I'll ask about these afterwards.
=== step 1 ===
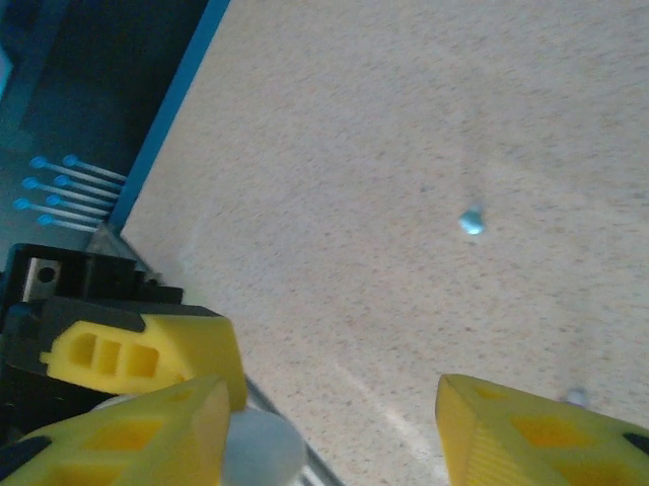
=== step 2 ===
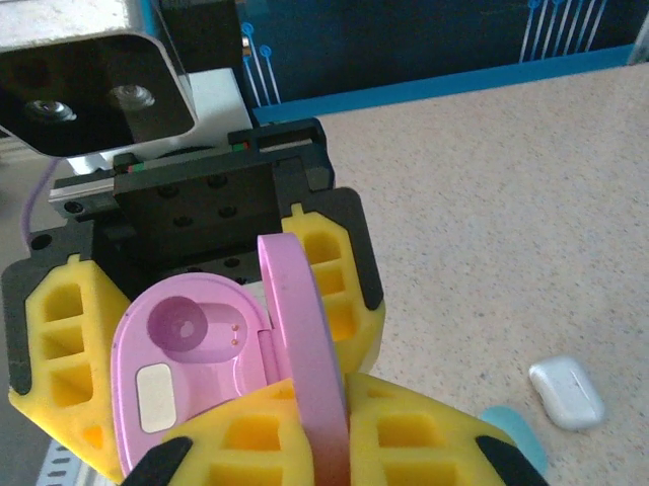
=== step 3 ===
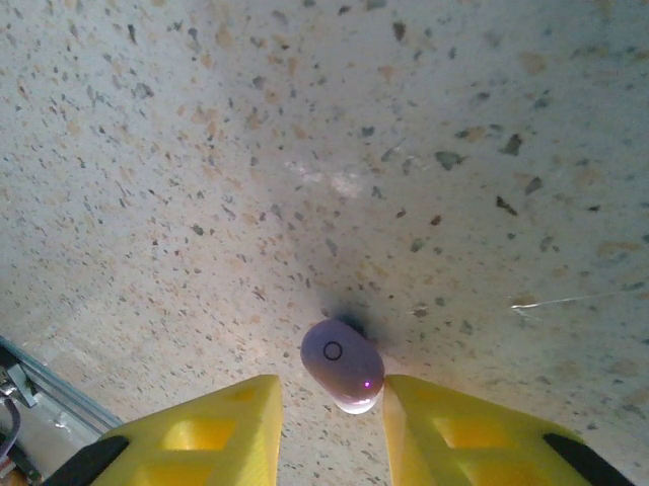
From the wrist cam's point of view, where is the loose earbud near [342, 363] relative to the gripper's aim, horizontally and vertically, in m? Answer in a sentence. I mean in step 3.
The end effector points straight at the loose earbud near [342, 363] after shifting 0.003 m to the right and 0.008 m up.
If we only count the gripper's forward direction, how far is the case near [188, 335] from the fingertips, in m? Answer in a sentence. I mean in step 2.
The fingertips would draw even with the case near [188, 335] after a forward move of 0.017 m.
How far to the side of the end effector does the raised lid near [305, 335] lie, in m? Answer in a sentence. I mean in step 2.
In the left-right direction, the raised lid near [305, 335] is displaced from the claw by 0.005 m to the left.
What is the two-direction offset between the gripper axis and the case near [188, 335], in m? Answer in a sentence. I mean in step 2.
Aiming the tool tip at the case near [188, 335] without moving forward requires 0.038 m to the left and 0.004 m up.
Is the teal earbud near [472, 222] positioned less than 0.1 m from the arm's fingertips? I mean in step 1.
no
